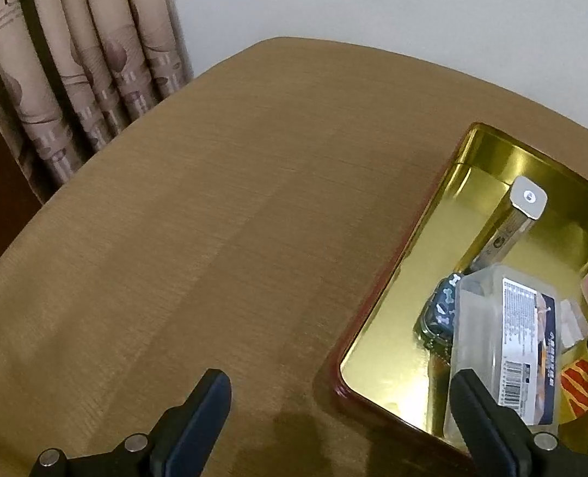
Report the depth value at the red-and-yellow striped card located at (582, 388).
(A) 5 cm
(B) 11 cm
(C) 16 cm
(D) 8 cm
(B) 11 cm
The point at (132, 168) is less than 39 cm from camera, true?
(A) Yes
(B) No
(A) Yes
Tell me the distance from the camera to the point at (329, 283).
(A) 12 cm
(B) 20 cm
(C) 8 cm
(B) 20 cm
